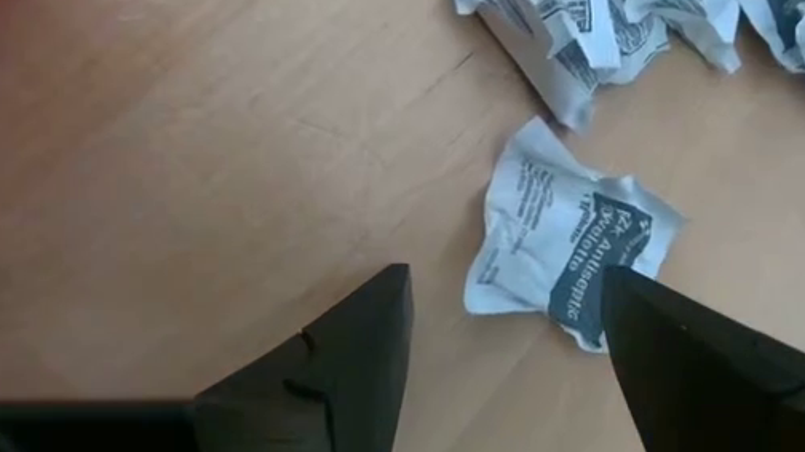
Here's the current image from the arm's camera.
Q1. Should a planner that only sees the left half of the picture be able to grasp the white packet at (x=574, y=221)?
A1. no

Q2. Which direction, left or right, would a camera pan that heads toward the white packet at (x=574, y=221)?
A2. right

